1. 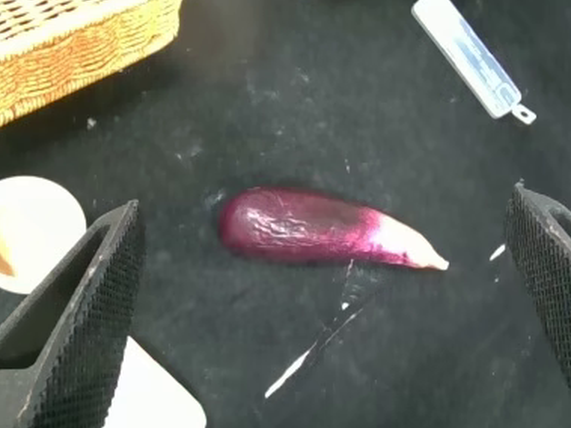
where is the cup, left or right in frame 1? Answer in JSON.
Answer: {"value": "left"}
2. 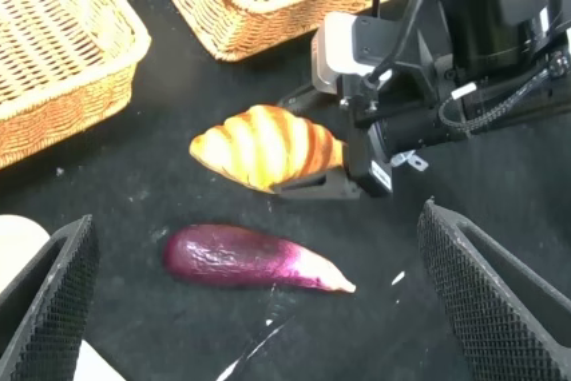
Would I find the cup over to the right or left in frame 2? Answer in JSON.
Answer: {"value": "left"}
